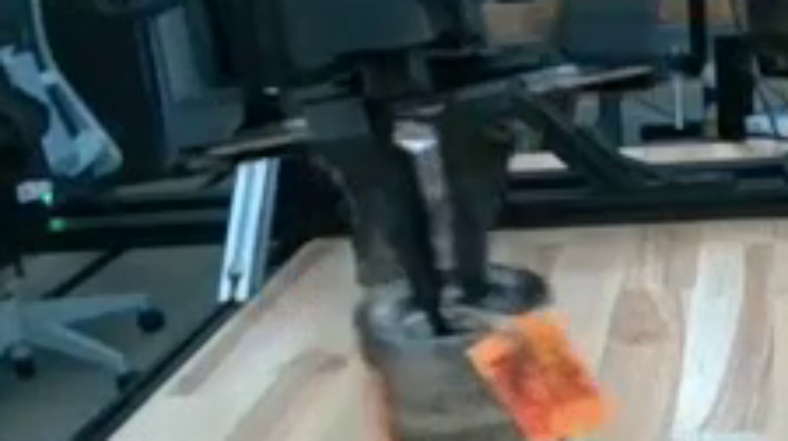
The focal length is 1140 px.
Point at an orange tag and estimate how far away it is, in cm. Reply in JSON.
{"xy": [530, 365], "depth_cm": 41.6}
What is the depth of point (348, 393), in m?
0.57
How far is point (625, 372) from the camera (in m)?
0.56
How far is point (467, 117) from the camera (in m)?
0.41
